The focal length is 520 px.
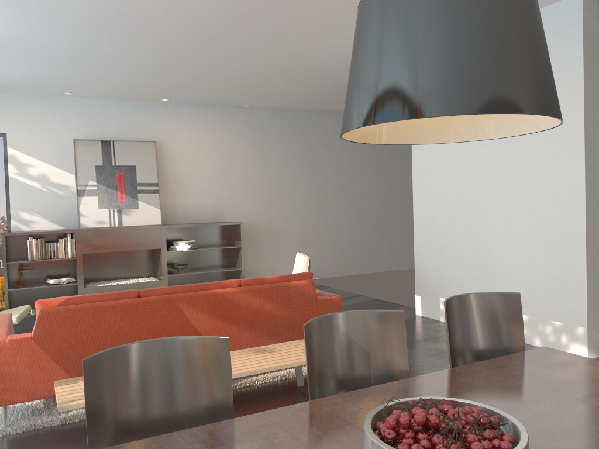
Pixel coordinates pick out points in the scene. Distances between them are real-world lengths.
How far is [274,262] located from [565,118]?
584 centimetres

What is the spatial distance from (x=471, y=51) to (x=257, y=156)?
8.21 m

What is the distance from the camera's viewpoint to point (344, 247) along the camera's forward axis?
1010 cm

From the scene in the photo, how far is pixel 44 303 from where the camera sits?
3.39 metres

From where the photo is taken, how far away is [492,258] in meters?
5.36

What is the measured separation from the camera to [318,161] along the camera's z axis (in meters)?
9.81

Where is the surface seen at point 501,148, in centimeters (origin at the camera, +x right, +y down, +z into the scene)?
(203, -72, 521)

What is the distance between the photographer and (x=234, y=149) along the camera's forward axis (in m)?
9.03

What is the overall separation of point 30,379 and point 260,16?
349 cm

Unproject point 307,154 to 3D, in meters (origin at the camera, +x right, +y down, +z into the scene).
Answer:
(0.16, -1.23, 9.70)

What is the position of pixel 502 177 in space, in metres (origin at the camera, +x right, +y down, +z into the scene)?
(2.04, -0.43, 5.21)

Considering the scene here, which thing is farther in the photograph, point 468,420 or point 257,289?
point 257,289

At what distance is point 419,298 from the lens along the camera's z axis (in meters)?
6.40

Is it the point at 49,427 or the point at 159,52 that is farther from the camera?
the point at 159,52

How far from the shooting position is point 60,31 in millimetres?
4977

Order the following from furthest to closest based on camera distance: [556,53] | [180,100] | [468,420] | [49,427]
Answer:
[180,100] → [556,53] → [49,427] → [468,420]

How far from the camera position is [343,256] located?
10.1 m

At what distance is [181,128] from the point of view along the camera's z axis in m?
8.59

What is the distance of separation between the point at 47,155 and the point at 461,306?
7.02 metres

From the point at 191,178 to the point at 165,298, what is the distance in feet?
17.2

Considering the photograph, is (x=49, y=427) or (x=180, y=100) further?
(x=180, y=100)

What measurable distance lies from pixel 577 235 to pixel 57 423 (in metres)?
4.35

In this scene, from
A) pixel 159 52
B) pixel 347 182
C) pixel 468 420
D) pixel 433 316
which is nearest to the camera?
pixel 468 420
